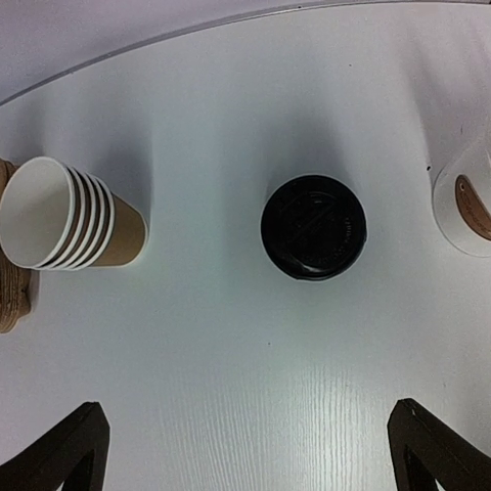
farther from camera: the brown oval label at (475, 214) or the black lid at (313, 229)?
black lid

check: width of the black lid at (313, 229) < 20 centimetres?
Yep

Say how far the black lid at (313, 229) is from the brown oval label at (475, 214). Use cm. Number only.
13.1

